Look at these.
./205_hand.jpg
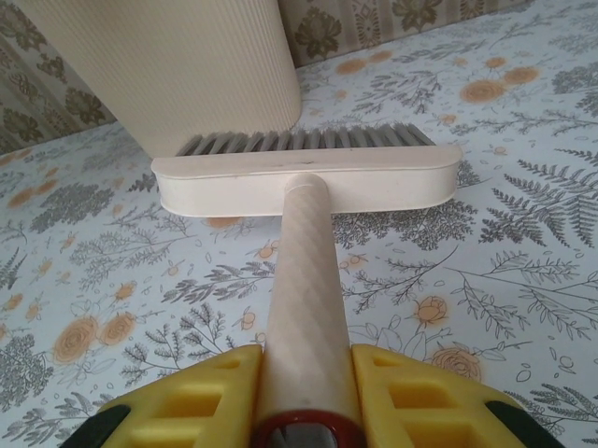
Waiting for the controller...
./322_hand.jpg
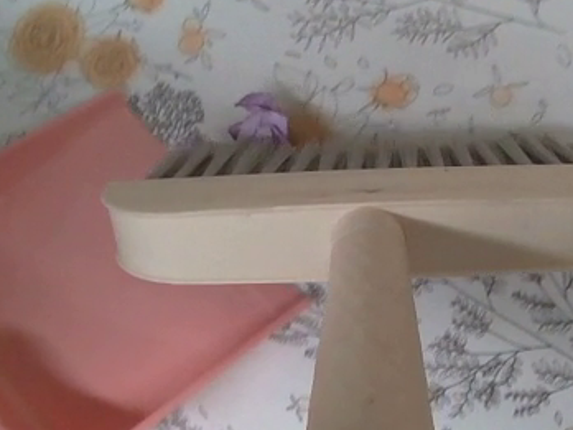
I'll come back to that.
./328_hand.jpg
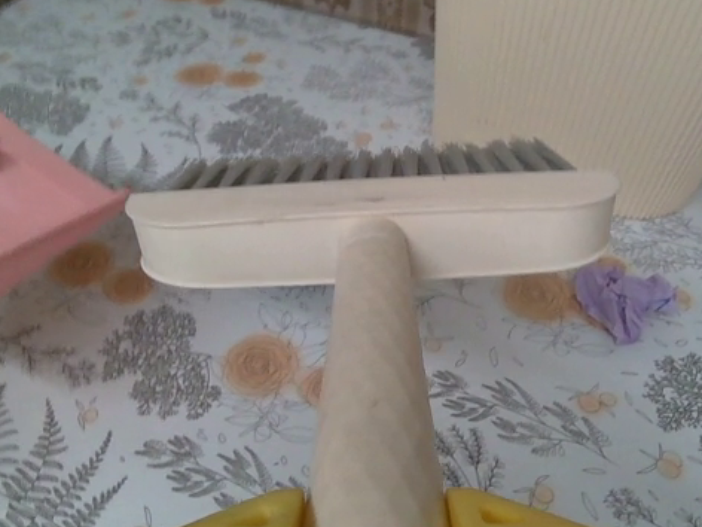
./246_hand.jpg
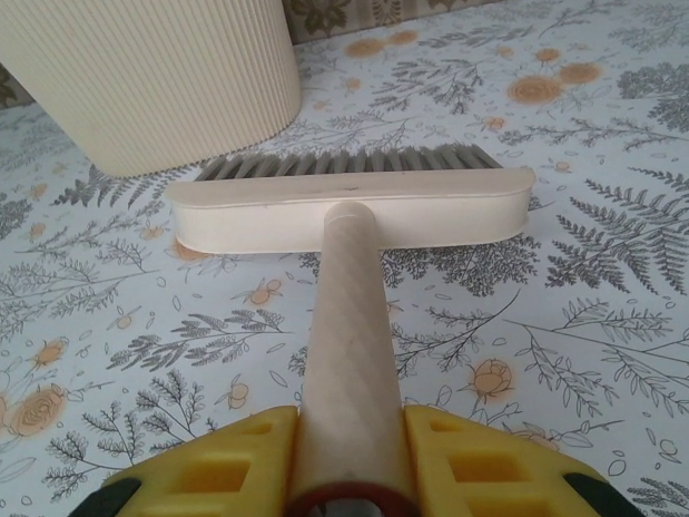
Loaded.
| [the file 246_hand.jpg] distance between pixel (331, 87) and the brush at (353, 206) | 279 mm |
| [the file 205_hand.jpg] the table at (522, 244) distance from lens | 245 mm |
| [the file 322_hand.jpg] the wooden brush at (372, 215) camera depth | 168 mm |
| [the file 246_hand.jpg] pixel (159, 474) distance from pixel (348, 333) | 48 mm |
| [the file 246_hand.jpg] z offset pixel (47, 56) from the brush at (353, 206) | 117 mm |
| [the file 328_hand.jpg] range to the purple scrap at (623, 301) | 327 mm |
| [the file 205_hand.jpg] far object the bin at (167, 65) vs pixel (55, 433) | the bin at (167, 65) |
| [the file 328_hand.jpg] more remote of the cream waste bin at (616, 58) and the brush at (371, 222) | the cream waste bin |
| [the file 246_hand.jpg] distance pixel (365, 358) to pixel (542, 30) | 427 mm |
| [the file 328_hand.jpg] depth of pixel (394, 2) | 621 mm |
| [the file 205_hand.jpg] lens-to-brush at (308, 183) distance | 160 mm |
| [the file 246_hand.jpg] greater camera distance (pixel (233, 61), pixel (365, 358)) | pixel (233, 61) |
